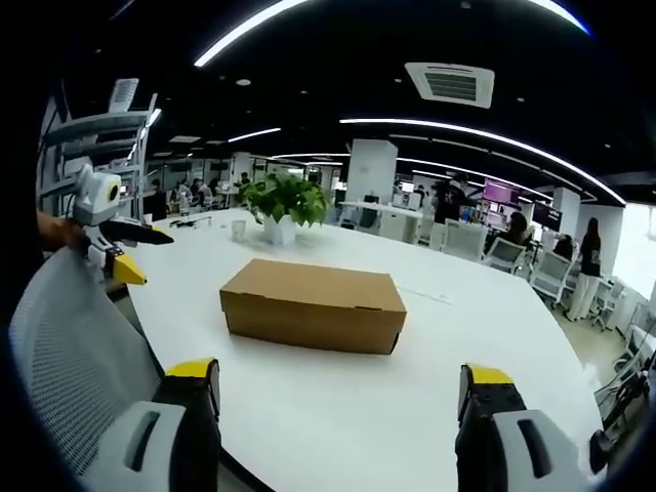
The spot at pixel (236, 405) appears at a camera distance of 21.1 centimetres.
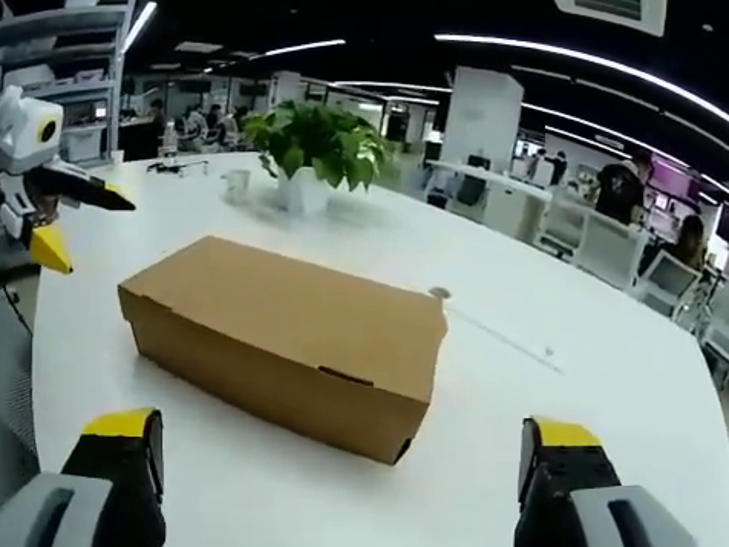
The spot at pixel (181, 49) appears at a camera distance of 425.0 centimetres.
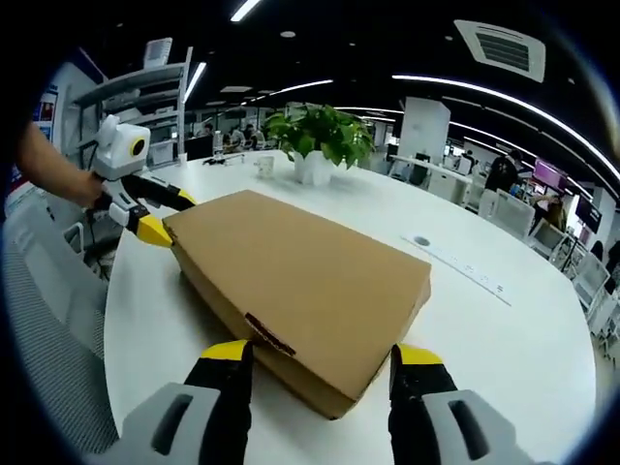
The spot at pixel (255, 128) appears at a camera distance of 546.0 centimetres.
